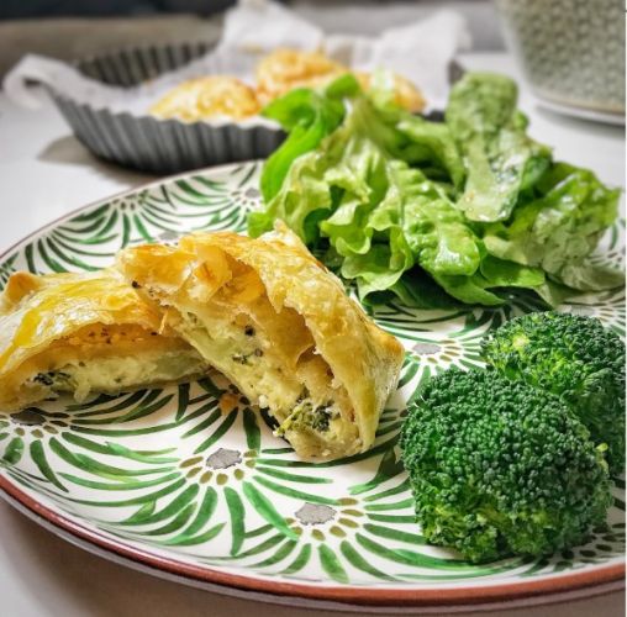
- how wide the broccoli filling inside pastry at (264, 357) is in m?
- 0.028 m
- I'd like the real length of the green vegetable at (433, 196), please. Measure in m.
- 0.143 m
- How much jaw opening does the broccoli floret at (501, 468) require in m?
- 0.055 m
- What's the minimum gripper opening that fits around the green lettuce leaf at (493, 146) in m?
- 0.034 m
